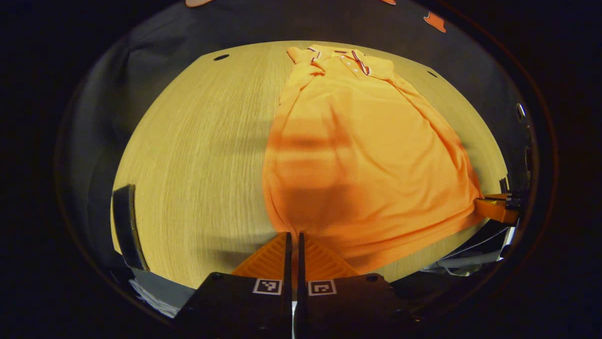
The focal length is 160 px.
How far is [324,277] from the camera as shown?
0.08 m

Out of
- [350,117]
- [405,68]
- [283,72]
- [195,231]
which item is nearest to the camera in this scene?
[195,231]

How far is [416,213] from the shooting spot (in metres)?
0.15

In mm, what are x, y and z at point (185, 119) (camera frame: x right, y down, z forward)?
(-195, -98, 208)

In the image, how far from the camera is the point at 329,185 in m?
0.16

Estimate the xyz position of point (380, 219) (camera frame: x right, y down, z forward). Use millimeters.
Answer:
(83, 58, 143)

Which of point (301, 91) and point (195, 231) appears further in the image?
point (301, 91)

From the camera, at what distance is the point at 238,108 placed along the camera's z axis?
21.5cm

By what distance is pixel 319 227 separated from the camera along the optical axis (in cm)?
14.2

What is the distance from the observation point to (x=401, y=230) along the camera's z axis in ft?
0.45

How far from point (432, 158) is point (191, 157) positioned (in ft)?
1.12

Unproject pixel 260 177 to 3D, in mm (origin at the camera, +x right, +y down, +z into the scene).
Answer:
(-44, 9, 168)

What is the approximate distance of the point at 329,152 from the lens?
0.18 meters

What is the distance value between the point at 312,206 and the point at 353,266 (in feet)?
0.27

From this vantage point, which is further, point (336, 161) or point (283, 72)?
point (283, 72)

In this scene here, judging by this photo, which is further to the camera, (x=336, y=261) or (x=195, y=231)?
(x=195, y=231)

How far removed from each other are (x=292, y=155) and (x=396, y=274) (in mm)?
202

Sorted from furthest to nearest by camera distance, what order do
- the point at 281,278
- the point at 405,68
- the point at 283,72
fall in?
the point at 405,68 > the point at 283,72 > the point at 281,278

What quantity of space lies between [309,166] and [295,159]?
0.059ft

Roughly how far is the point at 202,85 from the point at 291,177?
31.5cm

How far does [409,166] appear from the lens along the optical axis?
173mm

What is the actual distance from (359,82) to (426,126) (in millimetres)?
156

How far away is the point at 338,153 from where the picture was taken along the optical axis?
178 millimetres
